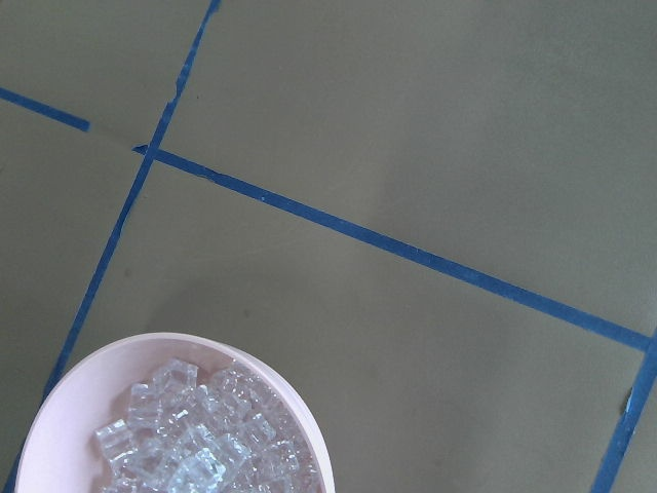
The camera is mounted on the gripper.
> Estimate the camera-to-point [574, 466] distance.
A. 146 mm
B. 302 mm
B.
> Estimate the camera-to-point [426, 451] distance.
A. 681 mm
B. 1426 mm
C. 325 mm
C.
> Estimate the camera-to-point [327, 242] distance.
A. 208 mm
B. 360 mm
B.
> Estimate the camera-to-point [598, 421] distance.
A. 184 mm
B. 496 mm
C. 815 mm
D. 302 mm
D.
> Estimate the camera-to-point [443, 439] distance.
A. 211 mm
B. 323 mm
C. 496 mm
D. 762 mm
B.
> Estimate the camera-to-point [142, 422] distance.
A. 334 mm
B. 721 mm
A.
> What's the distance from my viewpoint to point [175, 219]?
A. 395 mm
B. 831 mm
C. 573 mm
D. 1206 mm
A.
